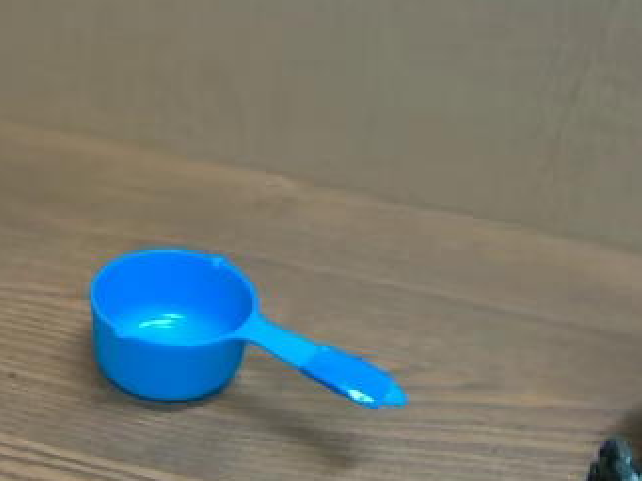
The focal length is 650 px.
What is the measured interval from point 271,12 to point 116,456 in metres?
0.40

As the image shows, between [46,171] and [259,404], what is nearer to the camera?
[259,404]

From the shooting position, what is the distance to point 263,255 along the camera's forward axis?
19.08 inches

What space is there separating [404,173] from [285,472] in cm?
36.8

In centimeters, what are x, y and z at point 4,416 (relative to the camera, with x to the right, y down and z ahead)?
(-15.4, 8.6, 30.4)

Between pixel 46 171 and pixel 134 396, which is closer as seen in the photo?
pixel 134 396

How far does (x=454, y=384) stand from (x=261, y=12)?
1.173 ft

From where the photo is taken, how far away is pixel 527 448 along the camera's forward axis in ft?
1.17

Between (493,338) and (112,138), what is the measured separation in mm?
405

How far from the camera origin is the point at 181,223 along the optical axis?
0.51 metres

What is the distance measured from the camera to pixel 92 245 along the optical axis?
1.488 feet

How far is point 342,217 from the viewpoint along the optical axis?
570mm

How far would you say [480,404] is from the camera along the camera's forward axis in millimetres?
383

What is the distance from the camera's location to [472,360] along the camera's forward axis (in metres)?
0.42

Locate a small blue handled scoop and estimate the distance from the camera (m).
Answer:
(179, 322), 0.380 m

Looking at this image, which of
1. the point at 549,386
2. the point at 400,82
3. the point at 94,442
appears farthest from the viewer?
the point at 400,82

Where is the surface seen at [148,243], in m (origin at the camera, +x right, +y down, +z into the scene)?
(-0.128, 0.002, 0.471)

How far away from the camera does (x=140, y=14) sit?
0.57 m

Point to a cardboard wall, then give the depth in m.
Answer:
[342,38], 0.569 m
